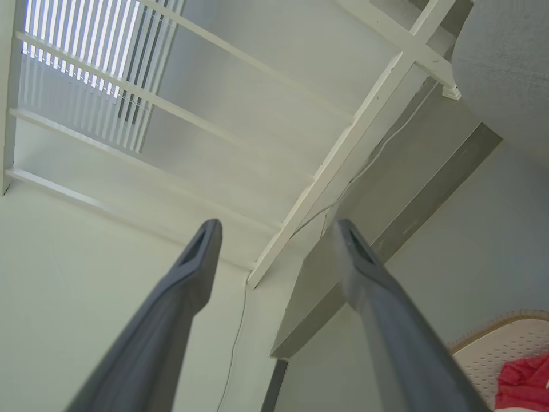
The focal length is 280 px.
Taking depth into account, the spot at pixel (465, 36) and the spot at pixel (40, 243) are 108.9 cm apart.
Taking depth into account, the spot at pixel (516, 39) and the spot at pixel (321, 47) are 66.6 cm apart.
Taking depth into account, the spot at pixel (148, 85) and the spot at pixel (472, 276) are 91.9 cm apart.
